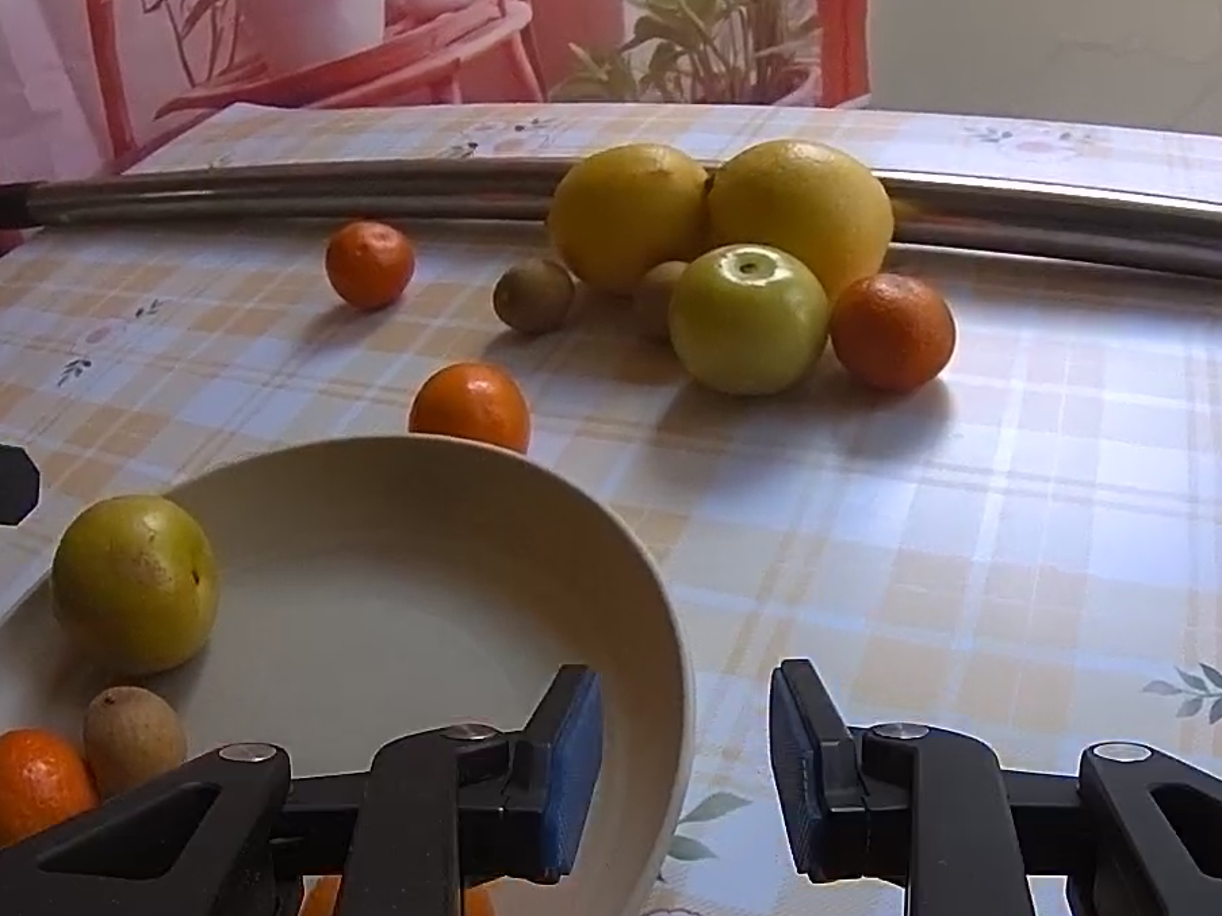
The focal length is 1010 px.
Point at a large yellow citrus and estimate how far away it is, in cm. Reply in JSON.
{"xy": [623, 214], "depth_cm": 34.0}
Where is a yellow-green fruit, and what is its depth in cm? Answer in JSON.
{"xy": [134, 587], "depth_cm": 22.2}
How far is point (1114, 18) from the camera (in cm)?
122.5
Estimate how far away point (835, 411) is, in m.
0.302
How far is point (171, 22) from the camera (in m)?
0.712
